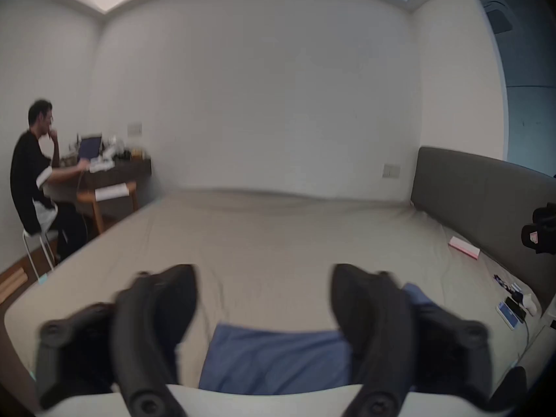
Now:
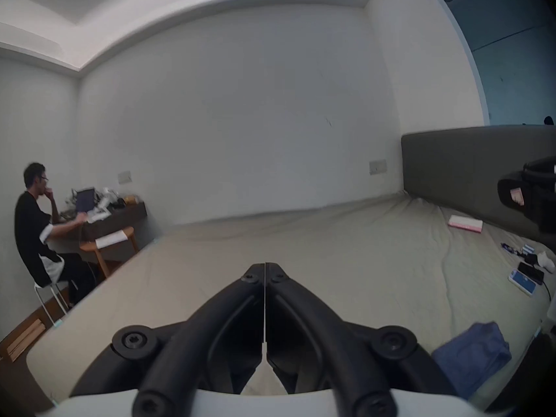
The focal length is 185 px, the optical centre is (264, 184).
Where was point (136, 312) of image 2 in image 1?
[130, 275]
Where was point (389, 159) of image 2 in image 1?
[403, 167]
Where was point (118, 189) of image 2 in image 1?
[126, 141]
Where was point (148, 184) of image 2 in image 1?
[158, 141]
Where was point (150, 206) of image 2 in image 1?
[156, 163]
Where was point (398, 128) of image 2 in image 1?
[418, 139]
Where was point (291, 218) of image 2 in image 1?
[299, 202]
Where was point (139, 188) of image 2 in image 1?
[148, 143]
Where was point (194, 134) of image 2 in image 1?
[216, 98]
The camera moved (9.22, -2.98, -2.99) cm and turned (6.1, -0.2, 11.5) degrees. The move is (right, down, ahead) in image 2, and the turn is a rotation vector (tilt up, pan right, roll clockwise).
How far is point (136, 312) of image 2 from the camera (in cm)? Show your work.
Same point in image 1: (130, 275)
Lens distortion: too large to triangulate
Estimated depth ≈ 45.3 cm
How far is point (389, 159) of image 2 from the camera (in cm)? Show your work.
Same point in image 1: (403, 167)
Lens distortion: too large to triangulate
Estimated depth ≈ 133.0 cm
